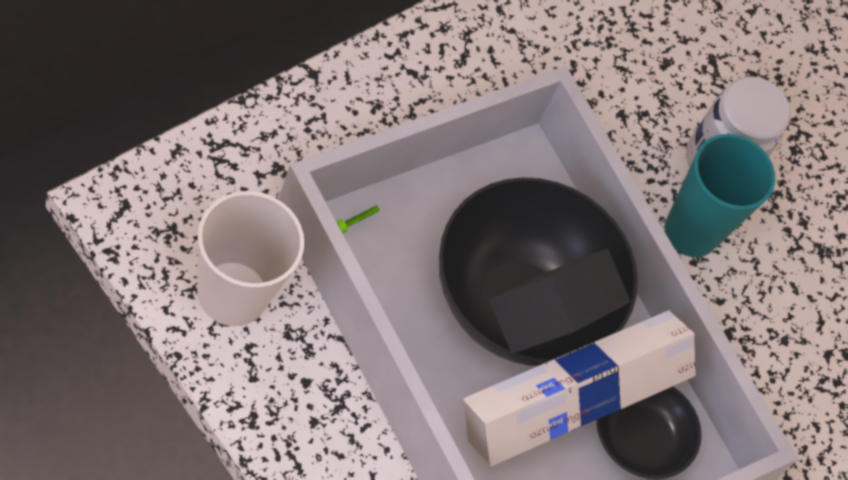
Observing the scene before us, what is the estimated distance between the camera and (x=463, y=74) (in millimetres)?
1909

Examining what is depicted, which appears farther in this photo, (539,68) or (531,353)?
(539,68)

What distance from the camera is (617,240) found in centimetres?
180.3

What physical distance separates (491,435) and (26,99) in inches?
39.15

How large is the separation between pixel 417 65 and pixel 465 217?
6.89 inches

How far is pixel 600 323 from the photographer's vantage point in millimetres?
1795

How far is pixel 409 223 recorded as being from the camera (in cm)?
182.8

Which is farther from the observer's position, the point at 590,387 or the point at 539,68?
the point at 539,68

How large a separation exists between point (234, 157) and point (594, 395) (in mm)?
362

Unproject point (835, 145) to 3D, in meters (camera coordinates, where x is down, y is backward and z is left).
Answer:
(-0.084, -1.961, -0.365)

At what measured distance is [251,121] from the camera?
6.045 ft

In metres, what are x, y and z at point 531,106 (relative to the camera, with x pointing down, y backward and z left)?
(-0.112, -1.857, -0.090)

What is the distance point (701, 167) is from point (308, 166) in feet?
1.095

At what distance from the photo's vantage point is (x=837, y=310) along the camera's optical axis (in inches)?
74.19

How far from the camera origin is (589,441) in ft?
5.822

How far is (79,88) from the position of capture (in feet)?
8.355
